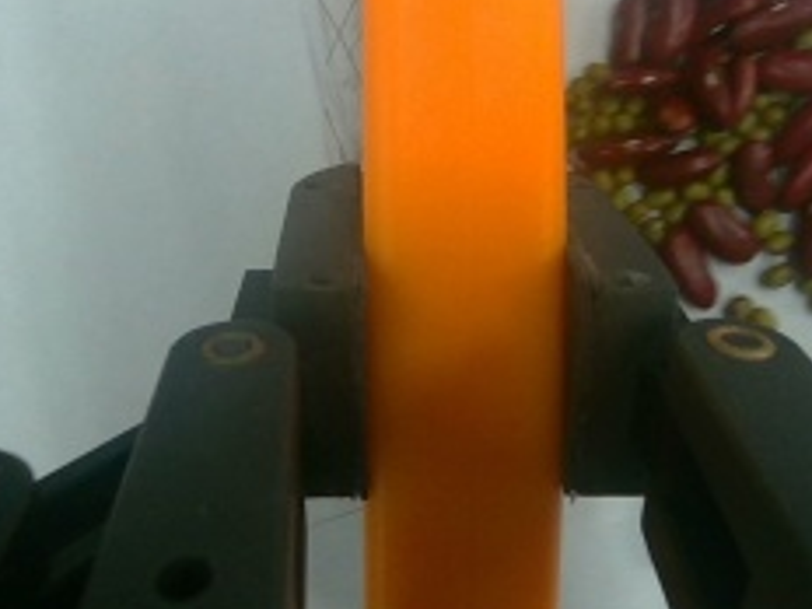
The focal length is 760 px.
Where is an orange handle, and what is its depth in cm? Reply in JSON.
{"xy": [463, 124], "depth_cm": 8.1}
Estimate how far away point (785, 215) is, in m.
0.14
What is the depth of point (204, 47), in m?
0.16
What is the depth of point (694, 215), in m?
0.14
